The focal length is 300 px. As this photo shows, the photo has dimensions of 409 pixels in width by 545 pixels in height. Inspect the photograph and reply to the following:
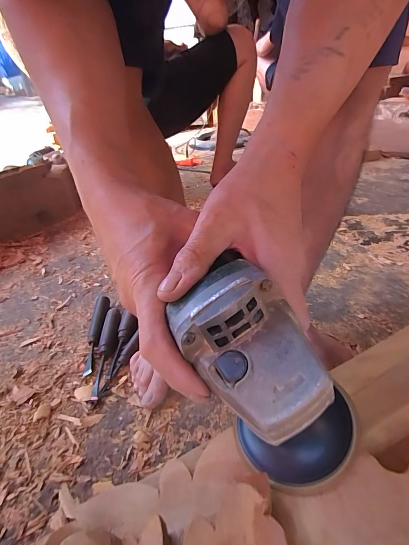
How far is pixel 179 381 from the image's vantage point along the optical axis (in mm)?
171

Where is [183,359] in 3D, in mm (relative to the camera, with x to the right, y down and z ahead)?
(-12, 50, 174)

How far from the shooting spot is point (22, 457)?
395 millimetres

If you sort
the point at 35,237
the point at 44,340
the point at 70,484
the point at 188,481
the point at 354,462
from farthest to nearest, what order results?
1. the point at 35,237
2. the point at 44,340
3. the point at 70,484
4. the point at 188,481
5. the point at 354,462

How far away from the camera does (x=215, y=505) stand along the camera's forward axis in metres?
0.186

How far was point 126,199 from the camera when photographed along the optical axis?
22.2cm

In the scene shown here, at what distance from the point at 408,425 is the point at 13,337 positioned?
2.092 feet

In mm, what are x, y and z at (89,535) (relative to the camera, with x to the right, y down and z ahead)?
(-63, 144, 165)

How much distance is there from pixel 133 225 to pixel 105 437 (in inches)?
13.37

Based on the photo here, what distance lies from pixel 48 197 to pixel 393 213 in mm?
1093

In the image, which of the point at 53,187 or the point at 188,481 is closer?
the point at 188,481

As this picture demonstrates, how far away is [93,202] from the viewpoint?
233 mm

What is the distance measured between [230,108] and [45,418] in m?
1.007

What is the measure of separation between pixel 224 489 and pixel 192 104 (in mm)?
1024

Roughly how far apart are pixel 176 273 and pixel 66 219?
101.5 centimetres

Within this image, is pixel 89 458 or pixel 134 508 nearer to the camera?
pixel 134 508

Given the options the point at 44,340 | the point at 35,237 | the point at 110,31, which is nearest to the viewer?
the point at 110,31

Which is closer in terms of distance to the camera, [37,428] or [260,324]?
[260,324]

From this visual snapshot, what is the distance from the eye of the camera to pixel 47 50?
23.7 centimetres

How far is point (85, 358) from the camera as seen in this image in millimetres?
525

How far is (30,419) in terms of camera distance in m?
0.439

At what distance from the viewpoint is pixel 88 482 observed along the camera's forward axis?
36.7cm

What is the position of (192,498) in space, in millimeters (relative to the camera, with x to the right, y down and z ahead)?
(-8, 144, 193)
